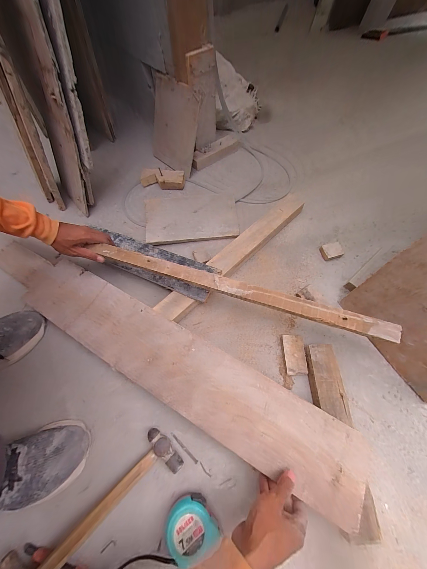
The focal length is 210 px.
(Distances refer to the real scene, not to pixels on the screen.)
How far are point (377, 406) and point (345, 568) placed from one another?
0.268m

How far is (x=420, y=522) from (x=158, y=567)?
1.498 feet

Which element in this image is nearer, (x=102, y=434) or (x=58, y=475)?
(x=58, y=475)

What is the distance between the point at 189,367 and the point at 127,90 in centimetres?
120.6

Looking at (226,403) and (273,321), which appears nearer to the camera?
(226,403)

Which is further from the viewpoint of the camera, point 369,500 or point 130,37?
point 130,37

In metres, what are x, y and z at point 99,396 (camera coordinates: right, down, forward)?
(-0.253, 0.248, 0.476)

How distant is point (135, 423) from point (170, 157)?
0.851 metres

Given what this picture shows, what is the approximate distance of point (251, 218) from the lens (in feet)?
2.188

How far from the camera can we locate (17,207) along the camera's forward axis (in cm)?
42.8

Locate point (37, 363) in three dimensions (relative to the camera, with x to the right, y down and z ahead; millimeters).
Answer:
(-420, 189, 511)

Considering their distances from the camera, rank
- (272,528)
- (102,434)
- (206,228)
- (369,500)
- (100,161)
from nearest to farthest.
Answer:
(272,528), (369,500), (102,434), (206,228), (100,161)

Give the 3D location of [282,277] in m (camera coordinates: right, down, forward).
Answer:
(0.191, -0.020, 0.592)

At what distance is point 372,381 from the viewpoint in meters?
0.481

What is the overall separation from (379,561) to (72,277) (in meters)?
0.836

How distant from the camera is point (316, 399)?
440 millimetres

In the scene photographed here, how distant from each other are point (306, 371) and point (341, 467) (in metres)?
0.164

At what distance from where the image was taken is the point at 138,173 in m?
0.786

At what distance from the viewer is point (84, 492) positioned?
0.394 m

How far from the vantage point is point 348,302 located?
20.46 inches

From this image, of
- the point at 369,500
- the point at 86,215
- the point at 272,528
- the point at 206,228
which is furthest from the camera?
the point at 86,215

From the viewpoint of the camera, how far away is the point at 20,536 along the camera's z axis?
373mm

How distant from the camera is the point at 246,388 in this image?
0.432 m
